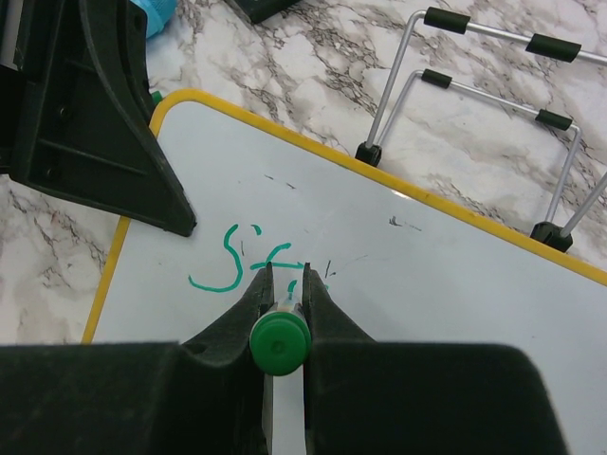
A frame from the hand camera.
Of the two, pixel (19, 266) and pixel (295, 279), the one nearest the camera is pixel (295, 279).
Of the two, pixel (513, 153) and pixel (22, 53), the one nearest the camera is pixel (22, 53).
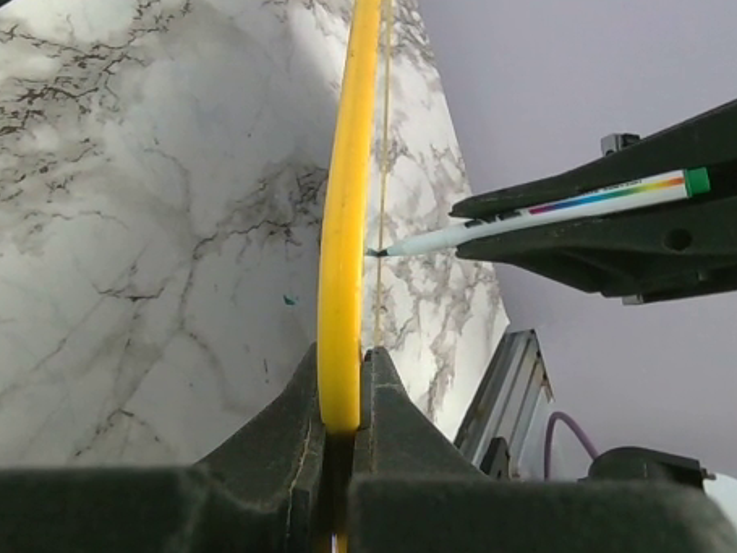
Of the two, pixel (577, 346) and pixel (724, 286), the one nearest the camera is pixel (724, 286).
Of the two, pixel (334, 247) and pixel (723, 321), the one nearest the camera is pixel (334, 247).
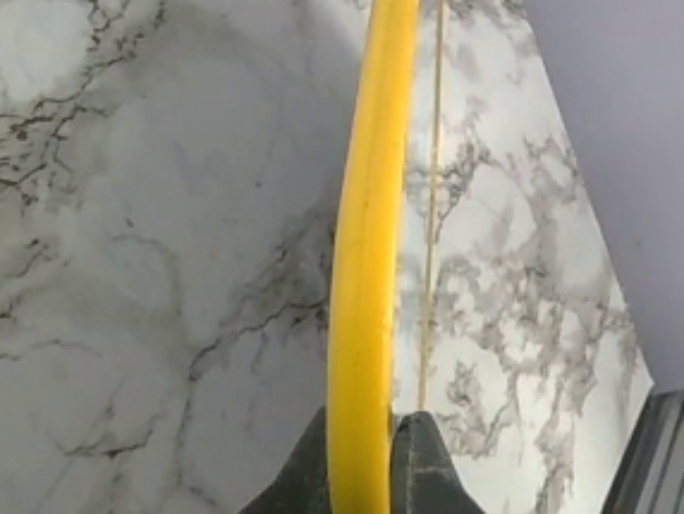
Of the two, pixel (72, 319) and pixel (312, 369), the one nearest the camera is pixel (72, 319).
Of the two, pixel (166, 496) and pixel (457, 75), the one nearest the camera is pixel (166, 496).
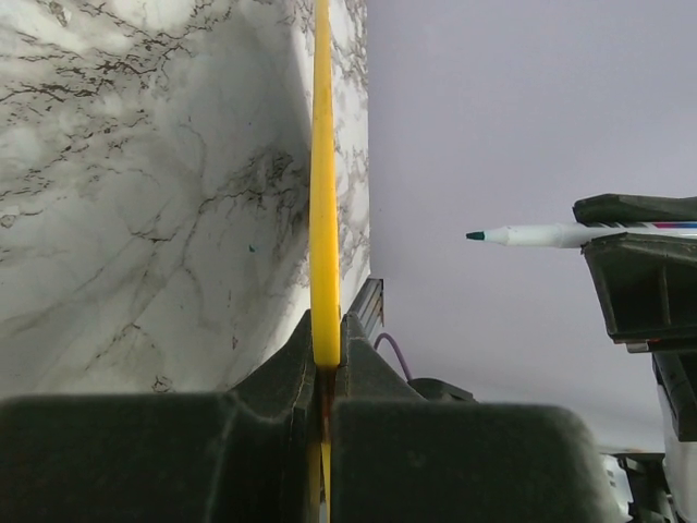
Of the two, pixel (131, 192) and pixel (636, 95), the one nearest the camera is pixel (131, 192).
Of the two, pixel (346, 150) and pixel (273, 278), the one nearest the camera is pixel (273, 278).
